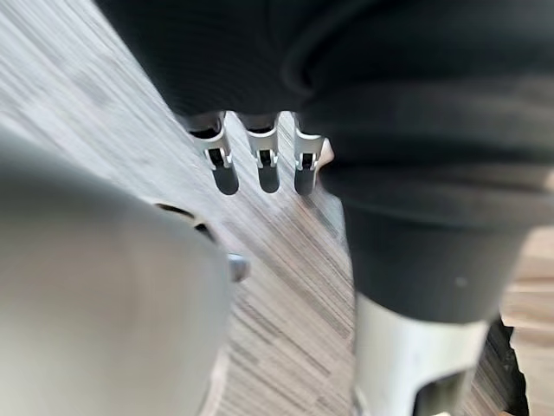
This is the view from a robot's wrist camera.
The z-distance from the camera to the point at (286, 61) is 6.1 centimeters.
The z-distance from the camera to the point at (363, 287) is 7.3 centimeters.
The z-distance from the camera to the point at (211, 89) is 7.7 centimeters.
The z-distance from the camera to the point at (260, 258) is 64.0 centimeters.
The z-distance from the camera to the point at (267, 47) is 5.9 centimeters.
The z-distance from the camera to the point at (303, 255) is 68.4 centimeters.
